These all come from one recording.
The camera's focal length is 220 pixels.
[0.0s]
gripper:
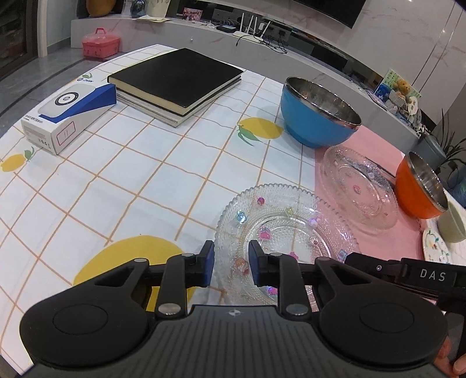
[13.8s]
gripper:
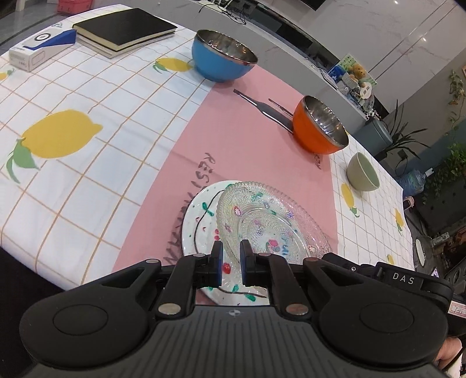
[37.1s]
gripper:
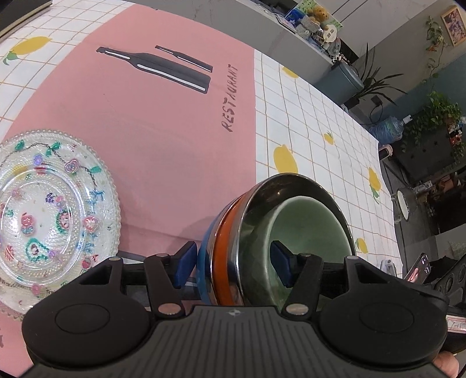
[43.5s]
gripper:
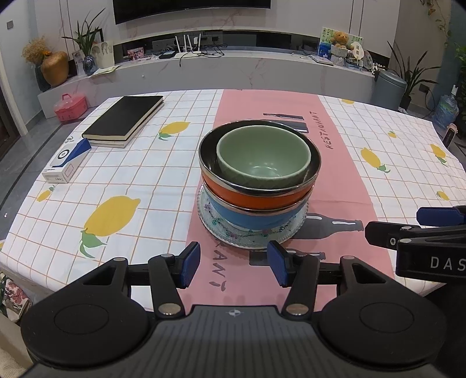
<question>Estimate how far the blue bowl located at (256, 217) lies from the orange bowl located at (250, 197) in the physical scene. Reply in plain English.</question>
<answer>The real-world distance between the orange bowl located at (250, 197) and the blue bowl located at (256, 217) is approximately 0.025 meters.</answer>
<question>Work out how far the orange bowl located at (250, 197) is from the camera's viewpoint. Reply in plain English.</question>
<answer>The camera sees the orange bowl located at (250, 197) at a depth of 0.183 meters.</answer>
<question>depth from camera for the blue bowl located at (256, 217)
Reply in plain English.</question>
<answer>The blue bowl located at (256, 217) lies at roughly 0.199 meters from the camera.</answer>
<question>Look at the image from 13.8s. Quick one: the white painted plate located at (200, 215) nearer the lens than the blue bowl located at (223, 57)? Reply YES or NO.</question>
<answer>YES</answer>
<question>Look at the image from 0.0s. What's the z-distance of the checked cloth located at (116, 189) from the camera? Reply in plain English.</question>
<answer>The camera's distance to the checked cloth located at (116, 189) comes out to 0.168 meters.</answer>
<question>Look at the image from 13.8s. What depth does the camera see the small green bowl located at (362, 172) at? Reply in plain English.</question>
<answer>The small green bowl located at (362, 172) is at a depth of 0.390 meters.</answer>
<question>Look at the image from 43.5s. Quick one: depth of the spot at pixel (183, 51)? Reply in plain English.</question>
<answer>From the lens, the spot at pixel (183, 51) is about 1.342 meters away.</answer>
